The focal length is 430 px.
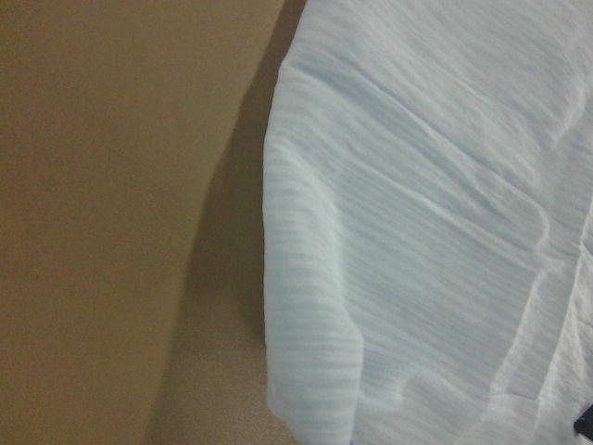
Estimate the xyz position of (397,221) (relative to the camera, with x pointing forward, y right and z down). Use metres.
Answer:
(0.194, 0.045, -0.002)

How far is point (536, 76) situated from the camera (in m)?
0.209

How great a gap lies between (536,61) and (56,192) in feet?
0.723

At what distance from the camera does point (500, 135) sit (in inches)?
8.12

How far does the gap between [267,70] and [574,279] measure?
7.56 inches

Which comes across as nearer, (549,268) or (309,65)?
(309,65)

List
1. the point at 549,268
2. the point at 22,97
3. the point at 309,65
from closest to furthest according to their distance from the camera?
the point at 22,97
the point at 309,65
the point at 549,268

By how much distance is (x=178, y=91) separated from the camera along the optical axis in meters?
0.164

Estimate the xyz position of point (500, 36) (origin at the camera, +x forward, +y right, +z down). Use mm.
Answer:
(201, 95, -88)

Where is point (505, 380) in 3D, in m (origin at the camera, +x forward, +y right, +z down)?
(0.222, 0.107, 0.080)

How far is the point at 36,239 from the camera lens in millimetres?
156

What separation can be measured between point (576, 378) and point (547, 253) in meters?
0.077

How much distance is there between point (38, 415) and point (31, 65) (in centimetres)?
12.8

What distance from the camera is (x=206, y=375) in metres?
0.178

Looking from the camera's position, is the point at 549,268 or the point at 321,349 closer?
the point at 321,349

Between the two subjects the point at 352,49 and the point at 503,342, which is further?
the point at 503,342

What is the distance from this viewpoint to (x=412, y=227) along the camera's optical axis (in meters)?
0.197

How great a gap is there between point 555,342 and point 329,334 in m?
0.141

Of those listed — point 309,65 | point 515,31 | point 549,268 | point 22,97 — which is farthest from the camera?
point 549,268

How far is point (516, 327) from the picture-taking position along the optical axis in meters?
0.220

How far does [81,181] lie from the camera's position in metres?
0.158

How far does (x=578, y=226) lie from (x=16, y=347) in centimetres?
26.4

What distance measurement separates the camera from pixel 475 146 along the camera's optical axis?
20.2 centimetres
